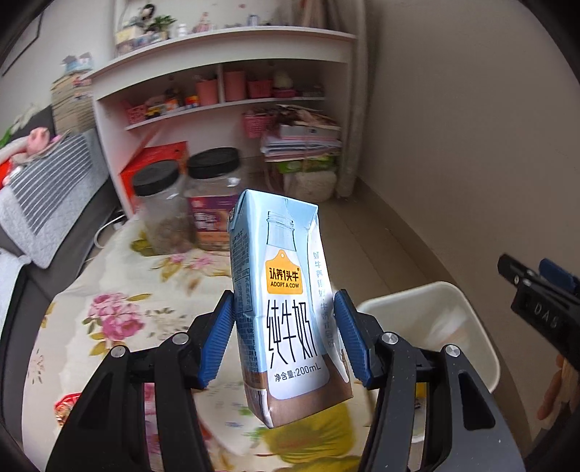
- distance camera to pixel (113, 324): 26.8 cm.
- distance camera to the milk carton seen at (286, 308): 10.1 cm.
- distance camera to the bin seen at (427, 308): 35.0 cm.
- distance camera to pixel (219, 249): 39.5 cm.
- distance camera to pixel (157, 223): 34.2 cm.
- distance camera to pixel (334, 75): 75.2 cm.
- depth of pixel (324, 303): 11.5 cm.
